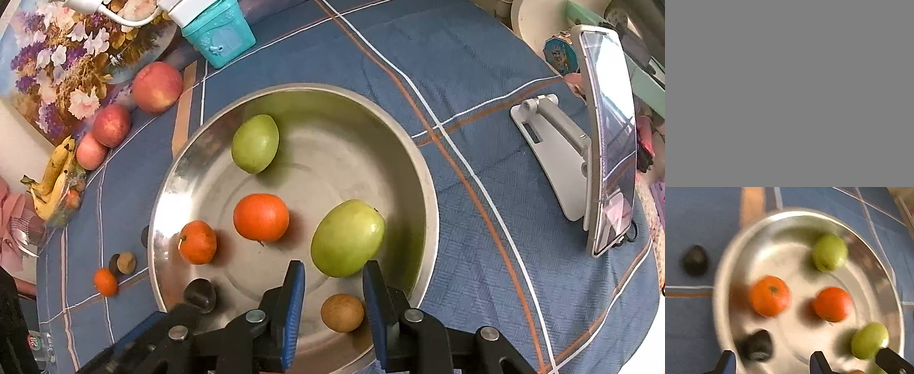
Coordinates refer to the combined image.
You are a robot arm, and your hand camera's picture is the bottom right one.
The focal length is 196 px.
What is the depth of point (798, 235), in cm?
21.8
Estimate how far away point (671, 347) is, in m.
0.146
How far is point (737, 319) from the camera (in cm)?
16.4
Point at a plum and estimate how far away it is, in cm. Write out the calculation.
Location: (757, 349)
Endpoints: (758, 330), (758, 361)
Apparent span = 361 - 330 = 31 px
Real span ≈ 2.5 cm
Depth = focal length × real span / apparent span = 196 × 2.5 / 31 = 15.8 cm
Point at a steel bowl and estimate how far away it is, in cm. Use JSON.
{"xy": [892, 283], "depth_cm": 23.2}
